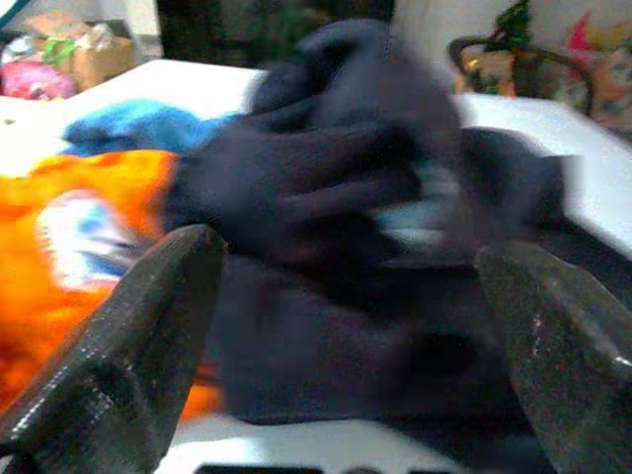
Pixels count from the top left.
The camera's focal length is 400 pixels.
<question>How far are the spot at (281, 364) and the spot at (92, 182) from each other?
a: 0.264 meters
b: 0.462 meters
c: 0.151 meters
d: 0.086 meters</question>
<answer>c</answer>
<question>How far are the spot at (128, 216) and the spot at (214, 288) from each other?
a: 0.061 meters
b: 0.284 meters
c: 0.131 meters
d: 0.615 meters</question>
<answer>c</answer>
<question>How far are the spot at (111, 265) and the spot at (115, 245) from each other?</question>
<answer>0.011 meters</answer>
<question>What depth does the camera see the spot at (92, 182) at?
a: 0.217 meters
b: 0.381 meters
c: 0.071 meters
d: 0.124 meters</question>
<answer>a</answer>
